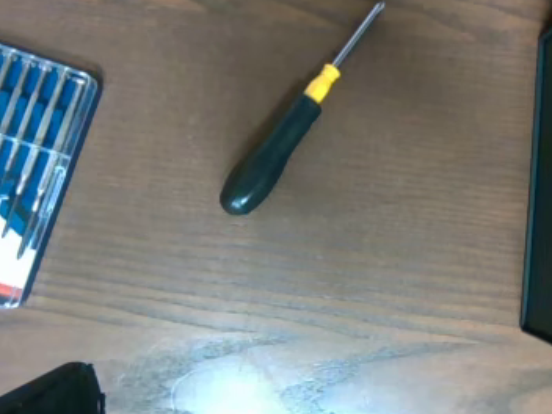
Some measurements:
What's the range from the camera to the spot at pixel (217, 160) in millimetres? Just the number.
297
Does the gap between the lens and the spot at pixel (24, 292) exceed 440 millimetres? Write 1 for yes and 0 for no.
0
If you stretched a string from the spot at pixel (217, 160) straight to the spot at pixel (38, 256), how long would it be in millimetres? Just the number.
108
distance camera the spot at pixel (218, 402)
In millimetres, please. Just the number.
289
